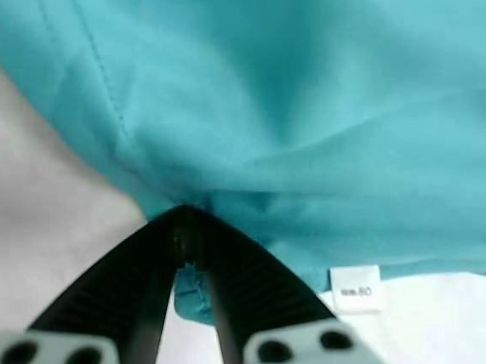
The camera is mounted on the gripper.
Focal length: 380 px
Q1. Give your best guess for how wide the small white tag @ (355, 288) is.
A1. ~1.7 cm

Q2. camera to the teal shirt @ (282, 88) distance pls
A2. ~12.0 cm

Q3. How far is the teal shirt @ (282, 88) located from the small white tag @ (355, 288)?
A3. ~7.6 cm

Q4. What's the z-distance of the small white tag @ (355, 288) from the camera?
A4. ~13.7 cm

